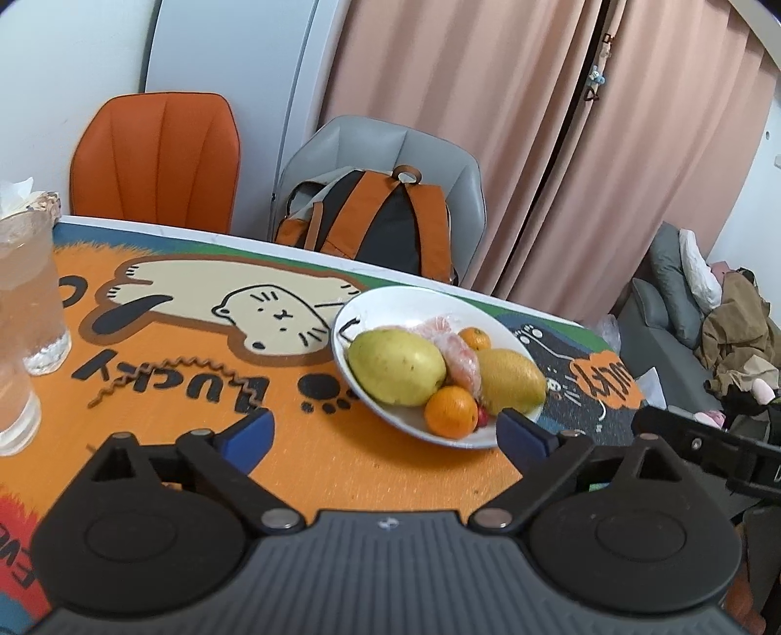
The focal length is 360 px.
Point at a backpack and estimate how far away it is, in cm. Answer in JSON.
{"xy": [380, 219], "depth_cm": 70.5}
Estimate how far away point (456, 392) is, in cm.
26.9
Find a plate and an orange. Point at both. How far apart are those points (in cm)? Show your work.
Plate: at (386, 305), depth ≈ 37.6 cm
Orange: at (451, 409), depth ≈ 26.1 cm
Difference in the image plane ≈ 9.5 cm
Depth difference = 37.6 - 26.1 = 11.5 cm
Distance = √(difference in the image plane² + depth difference²) = √(9.5² + 11.5²) = 14.9 cm
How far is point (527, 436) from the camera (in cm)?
10.8
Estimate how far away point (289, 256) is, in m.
0.465
